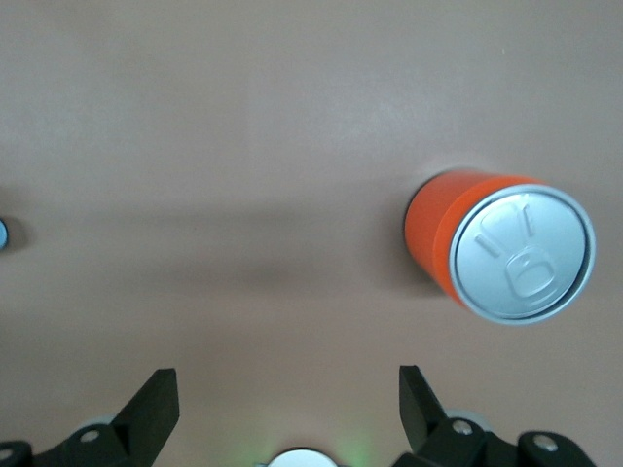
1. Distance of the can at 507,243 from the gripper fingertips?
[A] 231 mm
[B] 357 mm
[B] 357 mm
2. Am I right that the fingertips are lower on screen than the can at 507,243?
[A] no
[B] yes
[B] yes
